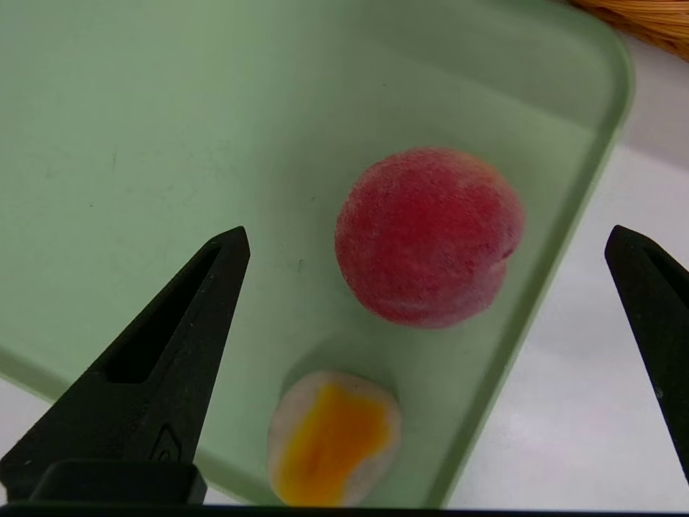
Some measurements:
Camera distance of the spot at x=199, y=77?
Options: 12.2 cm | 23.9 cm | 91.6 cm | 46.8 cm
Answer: 23.9 cm
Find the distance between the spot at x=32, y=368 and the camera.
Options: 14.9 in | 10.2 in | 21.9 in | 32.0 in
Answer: 10.2 in
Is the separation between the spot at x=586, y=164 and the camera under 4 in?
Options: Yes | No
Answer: No
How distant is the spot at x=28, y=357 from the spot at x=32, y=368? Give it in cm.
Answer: 0.7 cm
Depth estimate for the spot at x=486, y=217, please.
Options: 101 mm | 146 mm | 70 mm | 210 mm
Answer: 146 mm
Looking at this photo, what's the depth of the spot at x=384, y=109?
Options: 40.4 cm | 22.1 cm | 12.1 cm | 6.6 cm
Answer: 22.1 cm
